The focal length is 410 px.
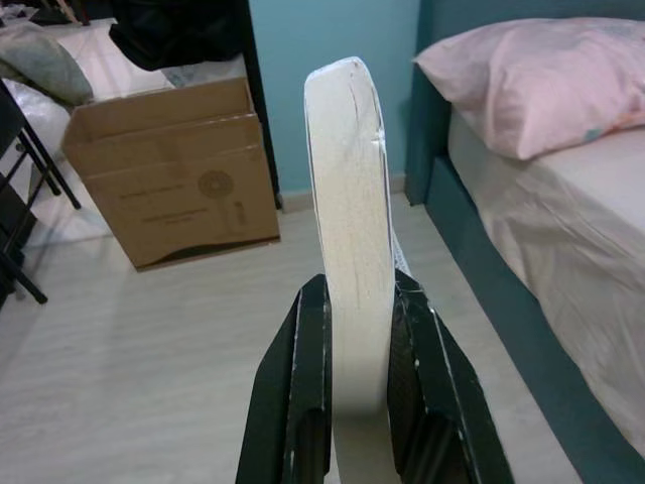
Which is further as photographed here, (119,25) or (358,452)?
(119,25)

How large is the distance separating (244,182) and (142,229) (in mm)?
273

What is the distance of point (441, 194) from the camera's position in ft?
3.605

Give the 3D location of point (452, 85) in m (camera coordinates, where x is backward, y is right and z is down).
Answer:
(-0.828, 0.246, -0.317)

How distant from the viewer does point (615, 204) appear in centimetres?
58.9

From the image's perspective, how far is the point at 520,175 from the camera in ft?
2.424

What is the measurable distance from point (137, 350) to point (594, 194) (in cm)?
93.5

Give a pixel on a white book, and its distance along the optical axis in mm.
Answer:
[350,221], 82 mm

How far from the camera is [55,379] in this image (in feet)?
2.927

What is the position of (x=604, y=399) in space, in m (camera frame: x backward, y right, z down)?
(-0.610, 0.403, 0.229)

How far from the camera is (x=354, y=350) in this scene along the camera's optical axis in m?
0.081

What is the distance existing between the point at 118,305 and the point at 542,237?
0.950 meters

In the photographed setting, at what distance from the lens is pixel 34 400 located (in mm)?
869

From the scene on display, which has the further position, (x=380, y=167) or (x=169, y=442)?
(x=169, y=442)

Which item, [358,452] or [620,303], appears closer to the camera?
[358,452]

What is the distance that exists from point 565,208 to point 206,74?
998 millimetres

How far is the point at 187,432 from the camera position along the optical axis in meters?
0.808

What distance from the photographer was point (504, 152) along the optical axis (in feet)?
2.345
